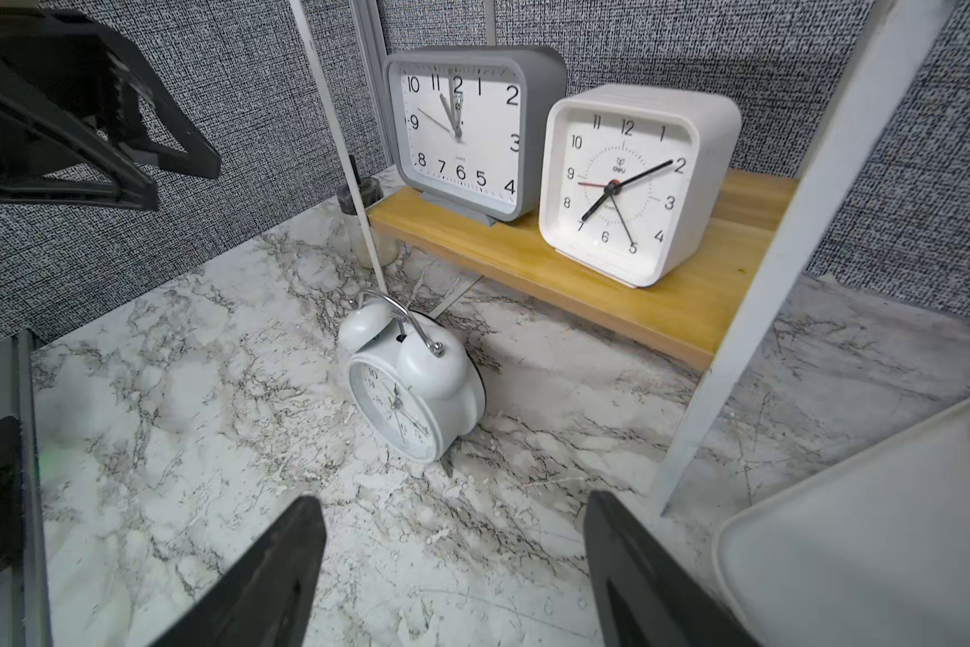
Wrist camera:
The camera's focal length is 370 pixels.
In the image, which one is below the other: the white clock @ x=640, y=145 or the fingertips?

the fingertips

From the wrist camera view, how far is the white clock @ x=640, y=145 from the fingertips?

approx. 0.184 m

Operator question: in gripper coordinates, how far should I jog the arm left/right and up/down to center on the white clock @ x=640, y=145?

0.093 m right / 0.073 m up

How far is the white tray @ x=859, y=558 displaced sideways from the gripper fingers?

0.262 m right

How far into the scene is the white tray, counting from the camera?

approx. 0.239 m

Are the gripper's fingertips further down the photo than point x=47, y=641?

no

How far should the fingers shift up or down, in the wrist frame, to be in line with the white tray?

0.155 m down

